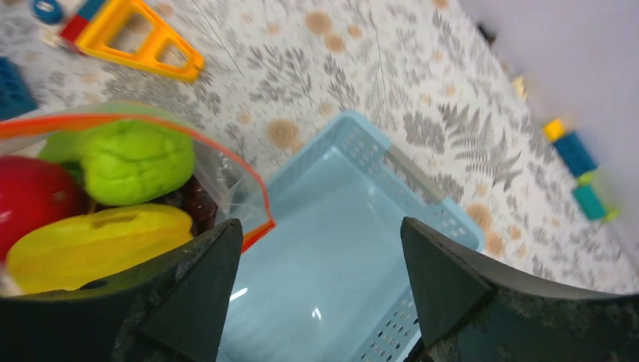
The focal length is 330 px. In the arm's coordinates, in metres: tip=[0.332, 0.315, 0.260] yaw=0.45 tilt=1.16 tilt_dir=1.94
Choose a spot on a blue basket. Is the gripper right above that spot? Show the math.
Blue basket: at (322, 305)
Going straight down, the gripper lands at: (286, 258)
Gap right in the image ≈ 0.044 m
Gap up in the image ≈ -0.054 m
Image right, in the arm's axes = (cos(yaw), sin(yaw)) = (cos(0.45), sin(0.45)) = (0.900, 0.435)
Image up, in the arm's axes = (-sin(yaw), cos(yaw)) = (-0.435, 0.900)
Move = gap right · image right + gap up · image up = 0.044 · (0.900, 0.435) + (-0.054) · (-0.435, 0.900) = (0.063, -0.029) m
Goal = tip + move = (0.332, 0.315) + (0.063, -0.029) = (0.395, 0.286) m
Distance to move = √(0.063² + (-0.029)²) = 0.069 m
Lined up (within 0.02 m)? 0.069 ≥ 0.02, so no
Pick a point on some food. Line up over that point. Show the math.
Food: at (43, 197)
Going straight down, the gripper lands at: (286, 258)
Gap right in the image ≈ -0.160 m
Gap up in the image ≈ 0.024 m
Image right, in the arm's axes = (cos(yaw), sin(yaw)) = (cos(0.45), sin(0.45)) = (0.900, 0.435)
Image up, in the arm's axes = (-sin(yaw), cos(yaw)) = (-0.435, 0.900)
Move = gap right · image right + gap up · image up = -0.160 · (0.900, 0.435) + 0.024 · (-0.435, 0.900) = (-0.154, -0.048) m
Goal = tip + move = (0.332, 0.315) + (-0.154, -0.048) = (0.178, 0.267) m
Distance to move = √((-0.154)² + (-0.048)²) = 0.161 m
Already lined up (within 0.02 m)? 0.161 ≥ 0.02, so no
